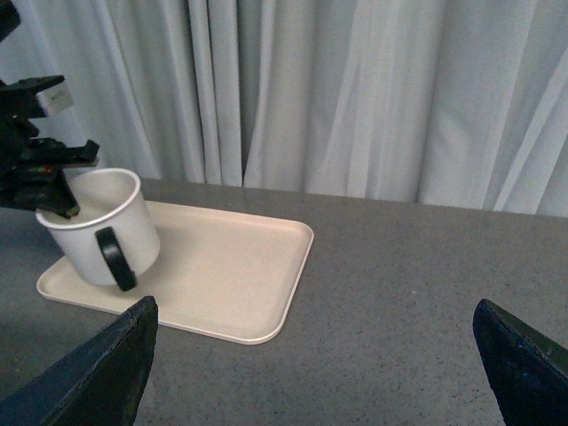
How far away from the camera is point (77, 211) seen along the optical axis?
1.232ft

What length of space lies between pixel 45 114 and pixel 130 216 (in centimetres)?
11.2

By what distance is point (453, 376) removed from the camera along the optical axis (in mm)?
351

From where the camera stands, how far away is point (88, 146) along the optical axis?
34.7cm

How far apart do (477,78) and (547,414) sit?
1.667 ft

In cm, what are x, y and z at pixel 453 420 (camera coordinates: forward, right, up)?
(31.4, 14.3, -17.6)

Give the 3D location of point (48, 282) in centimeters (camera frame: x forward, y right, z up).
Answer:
(47.1, -29.4, -8.7)

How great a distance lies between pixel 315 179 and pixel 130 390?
574 mm

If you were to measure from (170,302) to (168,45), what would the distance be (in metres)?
0.384

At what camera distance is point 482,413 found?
32.0 cm

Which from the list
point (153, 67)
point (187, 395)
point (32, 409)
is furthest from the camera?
point (153, 67)

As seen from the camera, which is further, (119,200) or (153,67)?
(153,67)

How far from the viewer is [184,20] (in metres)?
0.563

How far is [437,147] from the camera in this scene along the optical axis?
569 millimetres

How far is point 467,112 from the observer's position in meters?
0.520

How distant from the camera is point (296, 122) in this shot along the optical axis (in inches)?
24.19

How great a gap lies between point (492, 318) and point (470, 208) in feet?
1.887

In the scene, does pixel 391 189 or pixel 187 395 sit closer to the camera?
pixel 187 395

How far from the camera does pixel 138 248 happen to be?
384 mm

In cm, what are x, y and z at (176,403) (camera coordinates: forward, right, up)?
(33.1, -9.5, -16.9)

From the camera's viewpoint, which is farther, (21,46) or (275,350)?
(21,46)

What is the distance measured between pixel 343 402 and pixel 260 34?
47.8 cm

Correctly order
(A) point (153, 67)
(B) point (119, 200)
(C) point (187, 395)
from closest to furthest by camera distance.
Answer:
(C) point (187, 395) < (B) point (119, 200) < (A) point (153, 67)
